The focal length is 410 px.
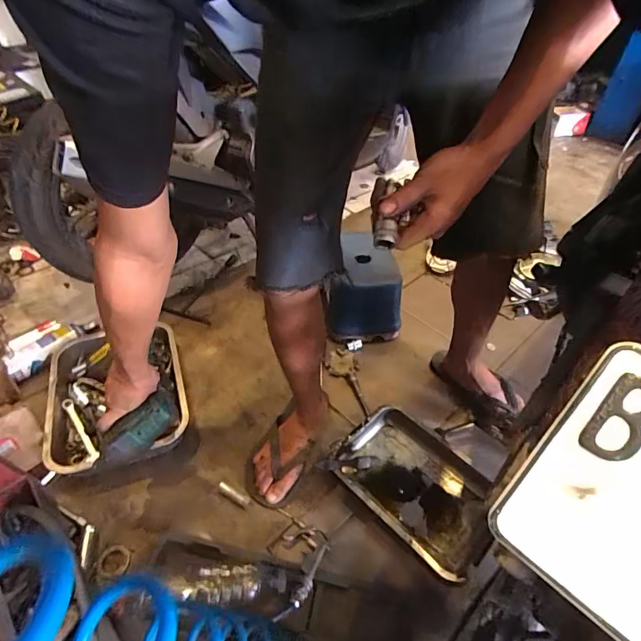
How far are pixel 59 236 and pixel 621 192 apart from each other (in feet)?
3.618

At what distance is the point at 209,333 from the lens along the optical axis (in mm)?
1129

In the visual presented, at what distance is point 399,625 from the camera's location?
26.20 inches

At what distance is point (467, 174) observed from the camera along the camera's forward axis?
0.391 metres

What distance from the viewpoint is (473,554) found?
2.398ft

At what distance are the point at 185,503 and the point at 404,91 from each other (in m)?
0.785

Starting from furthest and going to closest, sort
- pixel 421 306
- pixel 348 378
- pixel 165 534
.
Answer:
pixel 421 306 → pixel 348 378 → pixel 165 534

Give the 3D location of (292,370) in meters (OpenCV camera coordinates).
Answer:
(-0.049, 0.087, 0.714)

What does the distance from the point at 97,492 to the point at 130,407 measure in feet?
0.974

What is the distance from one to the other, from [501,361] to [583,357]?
82.7 centimetres

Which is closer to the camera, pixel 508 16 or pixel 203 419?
pixel 508 16

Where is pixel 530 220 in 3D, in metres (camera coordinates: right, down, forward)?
(0.329, -0.156, 0.641)

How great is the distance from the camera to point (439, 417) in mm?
970

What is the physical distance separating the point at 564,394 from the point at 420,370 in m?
0.662

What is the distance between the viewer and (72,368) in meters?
0.981

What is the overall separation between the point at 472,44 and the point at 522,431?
456 mm

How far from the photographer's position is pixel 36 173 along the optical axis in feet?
2.937

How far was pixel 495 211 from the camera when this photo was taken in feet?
2.074

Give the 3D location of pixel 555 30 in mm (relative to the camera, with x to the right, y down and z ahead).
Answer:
(210, -260, 366)

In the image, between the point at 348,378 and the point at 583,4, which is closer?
the point at 583,4

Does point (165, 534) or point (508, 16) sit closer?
point (508, 16)

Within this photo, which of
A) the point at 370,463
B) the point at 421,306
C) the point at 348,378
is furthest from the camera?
the point at 421,306

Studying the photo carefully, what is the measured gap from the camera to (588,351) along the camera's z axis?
16.15 inches
